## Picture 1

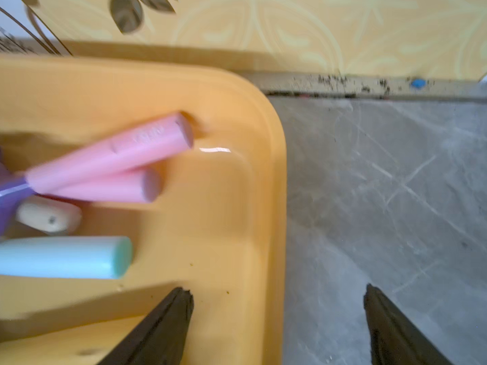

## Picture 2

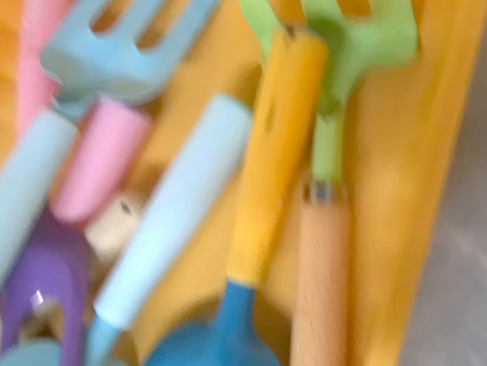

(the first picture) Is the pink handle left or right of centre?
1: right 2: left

2

